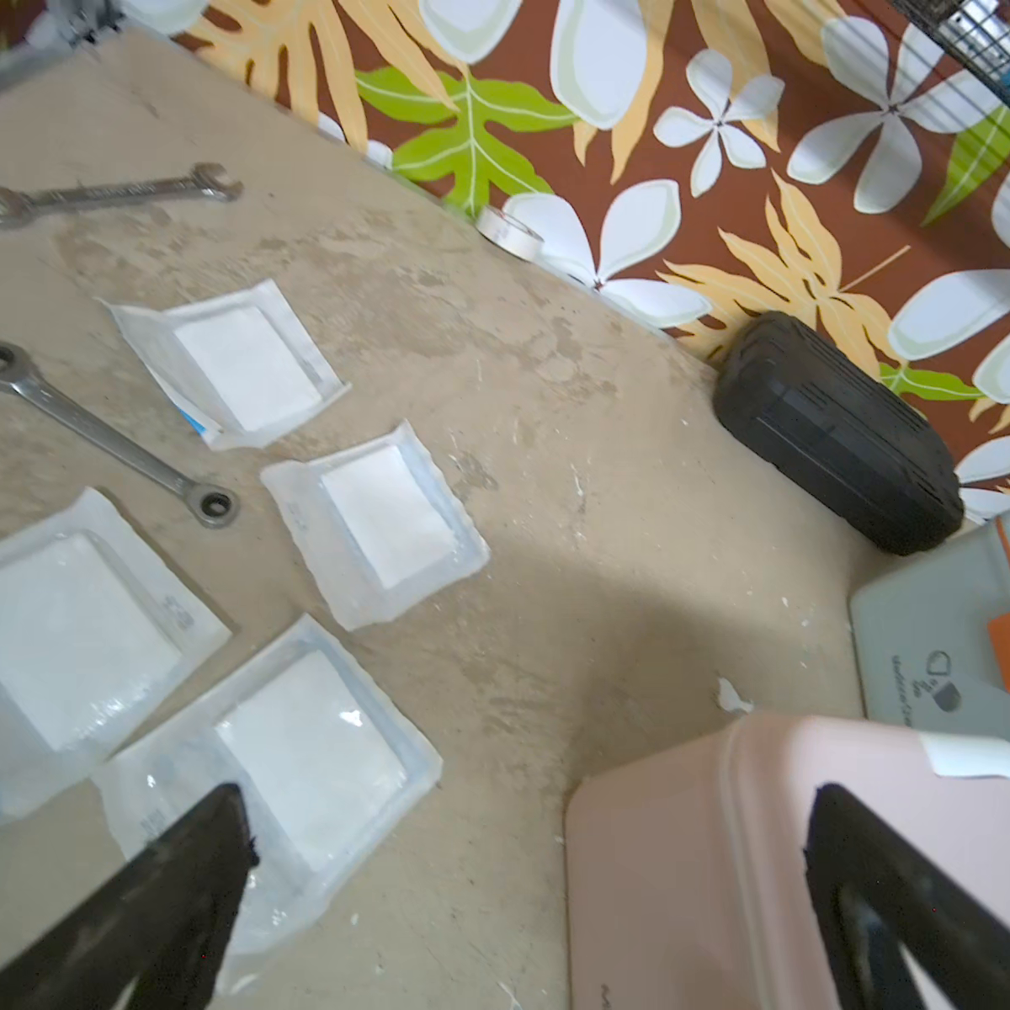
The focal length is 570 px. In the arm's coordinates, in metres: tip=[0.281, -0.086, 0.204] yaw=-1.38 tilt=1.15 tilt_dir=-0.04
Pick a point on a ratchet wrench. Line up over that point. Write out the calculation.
Ratchet wrench: at (101, 433)
Where the gripper would land: (321, 888)
Gap right in the image: about -0.144 m
Gap up in the image: about 0.174 m
Image right, in the arm's axes = (cos(yaw), sin(yaw)) = (cos(-1.38), sin(-1.38)) = (0.190, -0.982)
Image up, in the arm's axes = (-sin(yaw), cos(yaw)) = (0.982, 0.190)
Move = gap right * image right + gap up * image up = -0.144 * (0.190, -0.982) + 0.174 * (0.982, 0.190) = (0.144, 0.174) m
Target = tip + move = (0.281, -0.086) + (0.144, 0.174) = (0.425, 0.088) m
Distance to move = sqrt(0.144^2 + 0.174^2) = 0.226 m
Already lined up (within 0.02 m)? 0.226 >= 0.02, so no
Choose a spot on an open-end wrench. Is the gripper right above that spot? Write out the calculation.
Open-end wrench: at (101, 194)
Where the gripper would land: (321, 888)
Gap right in the image: about -0.203 m
Gap up in the image: about 0.331 m
Image right, in the arm's axes = (cos(yaw), sin(yaw)) = (cos(-1.38), sin(-1.38)) = (0.190, -0.982)
Image up, in the arm's axes = (-sin(yaw), cos(yaw)) = (0.982, 0.190)
Move = gap right * image right + gap up * image up = -0.203 * (0.190, -0.982) + 0.331 * (0.982, 0.190) = (0.286, 0.262) m
Target = tip + move = (0.281, -0.086) + (0.286, 0.262) = (0.567, 0.176) m
Distance to move = sqrt(0.286^2 + 0.262^2) = 0.388 m
Lined up (within 0.02 m)? 0.388 >= 0.02, so no
